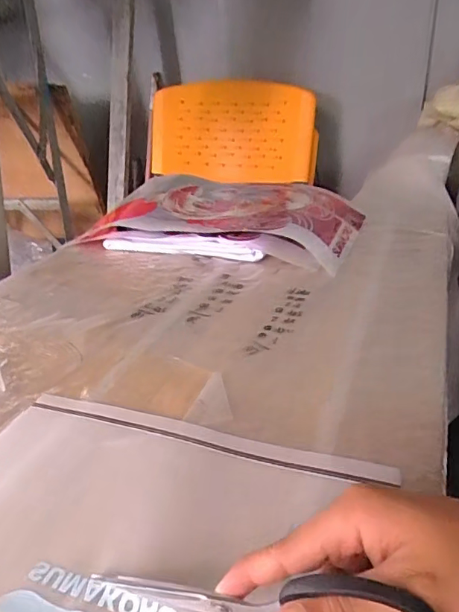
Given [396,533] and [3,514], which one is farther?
[3,514]

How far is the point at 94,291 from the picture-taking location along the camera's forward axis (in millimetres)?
616

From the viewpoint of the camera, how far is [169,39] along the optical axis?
1.428 metres

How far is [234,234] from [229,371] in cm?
25.4

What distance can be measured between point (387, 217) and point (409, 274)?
0.239 m

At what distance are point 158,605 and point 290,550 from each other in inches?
3.48

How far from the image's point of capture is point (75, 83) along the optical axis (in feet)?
5.783

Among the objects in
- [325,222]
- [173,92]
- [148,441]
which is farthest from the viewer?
[173,92]

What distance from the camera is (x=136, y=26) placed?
141.6 centimetres

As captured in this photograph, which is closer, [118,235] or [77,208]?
[118,235]

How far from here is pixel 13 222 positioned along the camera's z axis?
5.020ft

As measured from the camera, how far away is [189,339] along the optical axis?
506 mm

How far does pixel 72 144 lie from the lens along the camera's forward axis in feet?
4.728

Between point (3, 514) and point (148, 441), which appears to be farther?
point (148, 441)

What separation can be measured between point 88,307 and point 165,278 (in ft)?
0.378

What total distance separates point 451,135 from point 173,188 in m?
0.691

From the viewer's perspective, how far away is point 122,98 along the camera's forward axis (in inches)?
53.66

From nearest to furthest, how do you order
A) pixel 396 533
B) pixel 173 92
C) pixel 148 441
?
1. pixel 396 533
2. pixel 148 441
3. pixel 173 92

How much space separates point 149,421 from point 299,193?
0.501 metres

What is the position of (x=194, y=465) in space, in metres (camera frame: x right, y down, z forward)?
(-0.025, 0.116, 0.355)

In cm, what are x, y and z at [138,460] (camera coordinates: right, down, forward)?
(-6.7, 11.5, 36.4)

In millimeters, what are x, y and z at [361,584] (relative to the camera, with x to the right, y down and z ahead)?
(53, 113, 199)

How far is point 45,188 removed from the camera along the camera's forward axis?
1671 millimetres
